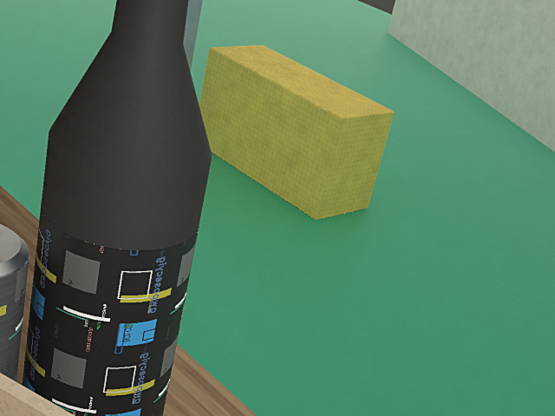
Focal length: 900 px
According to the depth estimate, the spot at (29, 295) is 0.62 meters from the camera.
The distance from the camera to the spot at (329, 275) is 2.51 meters.
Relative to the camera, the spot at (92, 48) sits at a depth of 3.90 meters.
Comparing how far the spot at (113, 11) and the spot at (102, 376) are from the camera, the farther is the spot at (113, 11).
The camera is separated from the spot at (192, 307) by 2.21 meters.
